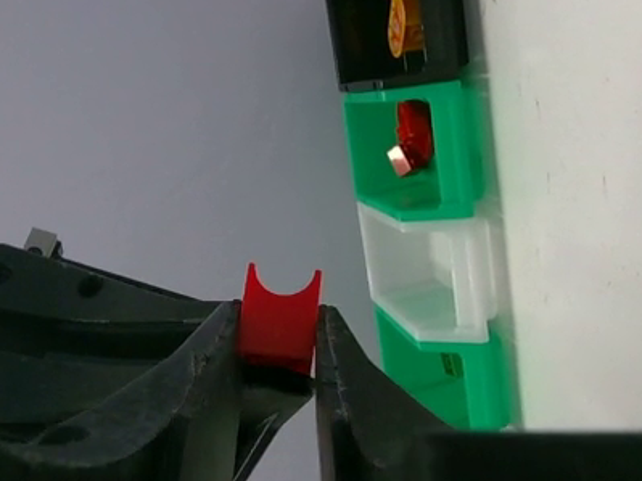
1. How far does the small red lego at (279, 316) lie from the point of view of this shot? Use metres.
0.137
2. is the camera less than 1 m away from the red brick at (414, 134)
Yes
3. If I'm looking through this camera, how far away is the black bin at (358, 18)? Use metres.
0.669
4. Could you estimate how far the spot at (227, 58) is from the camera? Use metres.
0.744
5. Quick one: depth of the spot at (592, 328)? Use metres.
0.470
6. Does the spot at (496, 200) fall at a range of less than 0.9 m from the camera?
Yes
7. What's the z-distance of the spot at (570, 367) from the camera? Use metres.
0.512
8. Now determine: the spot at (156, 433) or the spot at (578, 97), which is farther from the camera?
spot at (578, 97)
